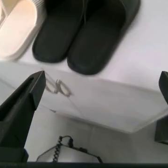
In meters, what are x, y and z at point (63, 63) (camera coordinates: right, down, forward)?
(-0.043, -0.044, 0.327)

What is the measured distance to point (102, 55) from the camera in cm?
30.2

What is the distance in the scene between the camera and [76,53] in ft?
1.04

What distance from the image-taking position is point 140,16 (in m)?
0.33

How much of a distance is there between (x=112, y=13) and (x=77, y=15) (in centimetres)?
8.0

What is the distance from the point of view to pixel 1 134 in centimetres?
7.0

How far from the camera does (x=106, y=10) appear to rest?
328mm

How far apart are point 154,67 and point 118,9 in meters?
0.15

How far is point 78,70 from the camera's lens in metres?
0.31

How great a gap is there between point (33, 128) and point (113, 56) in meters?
0.81

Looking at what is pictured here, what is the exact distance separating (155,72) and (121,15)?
0.14m

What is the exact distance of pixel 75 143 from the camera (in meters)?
0.87

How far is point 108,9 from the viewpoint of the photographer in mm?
328

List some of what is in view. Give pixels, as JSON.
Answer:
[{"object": "black slippers", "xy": [84, 32]}]

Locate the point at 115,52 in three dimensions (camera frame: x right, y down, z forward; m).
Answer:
(0.067, -0.066, 0.322)
